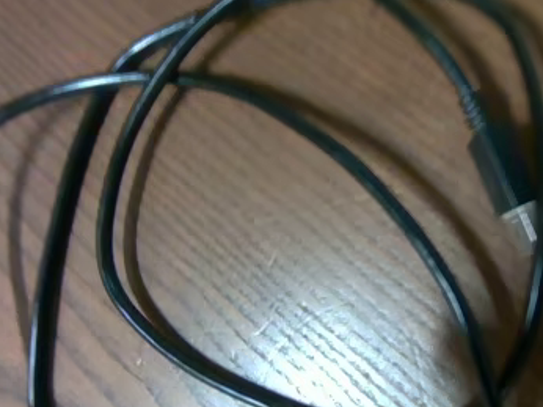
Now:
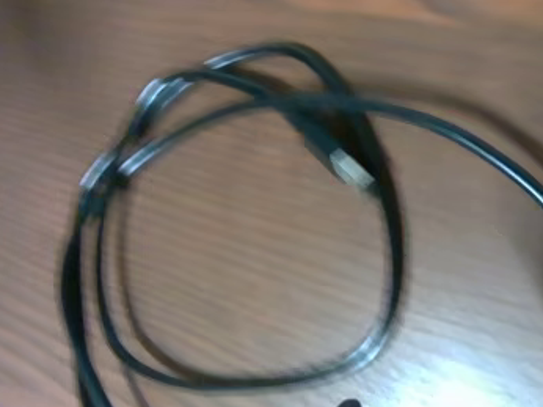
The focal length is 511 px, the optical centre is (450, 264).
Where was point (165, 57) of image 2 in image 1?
out of view
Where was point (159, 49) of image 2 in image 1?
out of view
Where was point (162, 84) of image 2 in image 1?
out of view
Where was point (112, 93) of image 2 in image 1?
out of view
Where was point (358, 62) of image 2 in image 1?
out of view
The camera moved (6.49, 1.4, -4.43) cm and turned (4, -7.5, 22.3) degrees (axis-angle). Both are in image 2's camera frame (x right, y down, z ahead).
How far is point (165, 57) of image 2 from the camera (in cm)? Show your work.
In image 1: out of view, so can't triangulate
Estimated depth ≈ 19.7 cm
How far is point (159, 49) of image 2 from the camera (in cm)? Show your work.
In image 1: out of view, so can't triangulate
Estimated depth ≈ 19.8 cm
